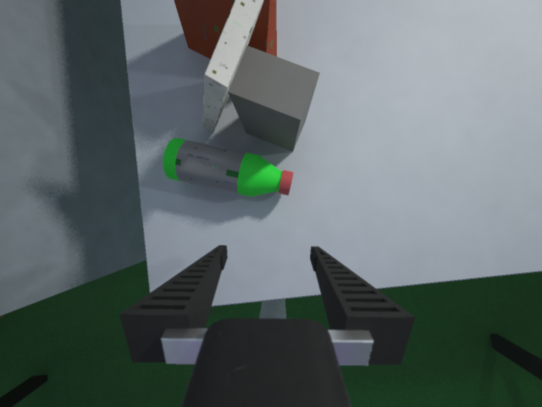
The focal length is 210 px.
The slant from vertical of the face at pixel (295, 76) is 90 degrees.
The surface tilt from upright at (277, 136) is 0 degrees.
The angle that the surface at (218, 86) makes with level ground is 89 degrees.
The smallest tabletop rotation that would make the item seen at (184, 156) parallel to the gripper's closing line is 12 degrees.
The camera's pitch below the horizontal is 87 degrees.
